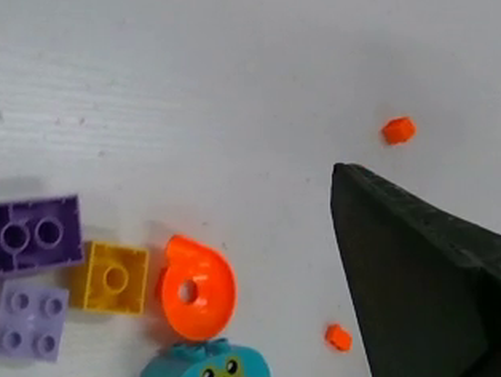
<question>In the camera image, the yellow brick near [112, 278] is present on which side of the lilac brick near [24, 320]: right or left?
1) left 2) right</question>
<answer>2) right</answer>
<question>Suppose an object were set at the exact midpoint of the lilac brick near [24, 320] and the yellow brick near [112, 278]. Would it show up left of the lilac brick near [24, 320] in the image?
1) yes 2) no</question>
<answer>2) no</answer>
